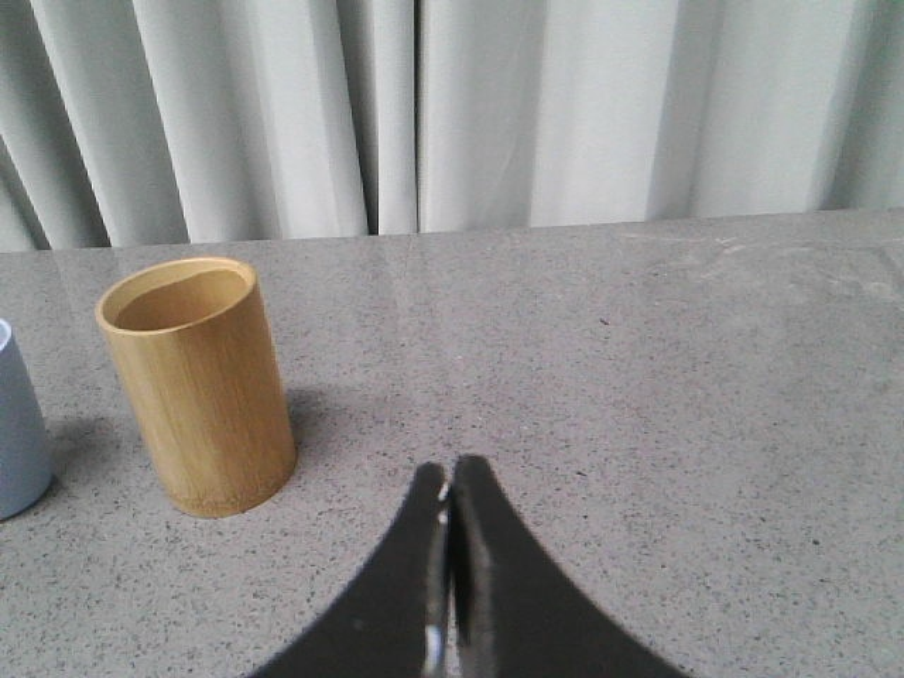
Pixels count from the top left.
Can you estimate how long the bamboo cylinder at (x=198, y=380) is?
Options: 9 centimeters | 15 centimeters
15 centimeters
